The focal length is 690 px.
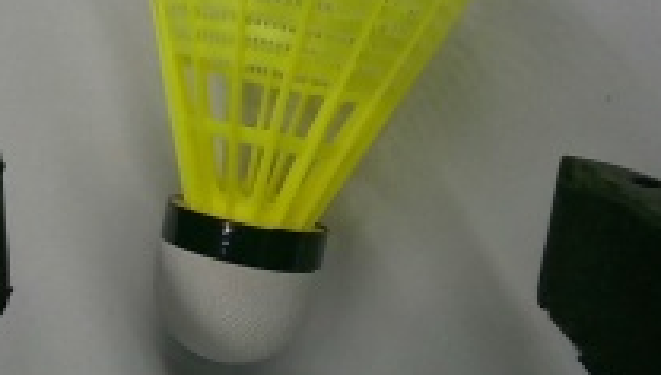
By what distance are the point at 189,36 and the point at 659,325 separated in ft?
0.220

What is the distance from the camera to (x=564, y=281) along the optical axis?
0.307 feet

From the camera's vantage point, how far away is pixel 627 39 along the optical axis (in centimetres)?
13.6

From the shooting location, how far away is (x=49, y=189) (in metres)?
0.129

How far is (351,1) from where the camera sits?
96 mm

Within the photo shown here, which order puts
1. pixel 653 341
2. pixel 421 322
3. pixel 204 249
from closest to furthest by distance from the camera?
pixel 653 341, pixel 204 249, pixel 421 322

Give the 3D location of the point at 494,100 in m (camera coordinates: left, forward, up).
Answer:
(-0.029, 0.133, 0.016)

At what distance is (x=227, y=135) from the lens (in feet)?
0.337

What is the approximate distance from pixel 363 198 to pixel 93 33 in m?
0.065

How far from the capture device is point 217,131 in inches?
4.04

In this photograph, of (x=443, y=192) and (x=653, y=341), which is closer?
(x=653, y=341)

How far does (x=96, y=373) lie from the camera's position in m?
0.121

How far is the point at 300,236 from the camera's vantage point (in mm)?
107

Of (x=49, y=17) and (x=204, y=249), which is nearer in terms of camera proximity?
(x=204, y=249)

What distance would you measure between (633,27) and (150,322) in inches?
4.08

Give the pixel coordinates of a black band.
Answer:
(246, 246)

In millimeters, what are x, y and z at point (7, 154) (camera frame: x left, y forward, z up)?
(65, 130, 6)

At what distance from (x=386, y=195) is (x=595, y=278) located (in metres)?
0.047
